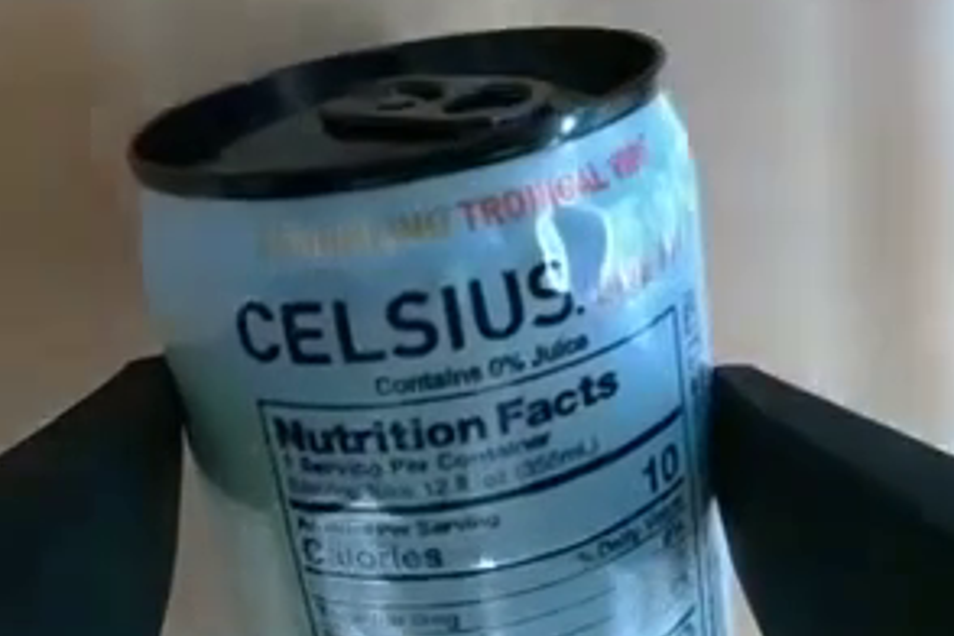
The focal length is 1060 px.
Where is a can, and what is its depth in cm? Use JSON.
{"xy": [426, 241], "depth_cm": 8.0}
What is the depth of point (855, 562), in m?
0.08
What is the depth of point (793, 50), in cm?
14.3
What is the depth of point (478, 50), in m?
0.12
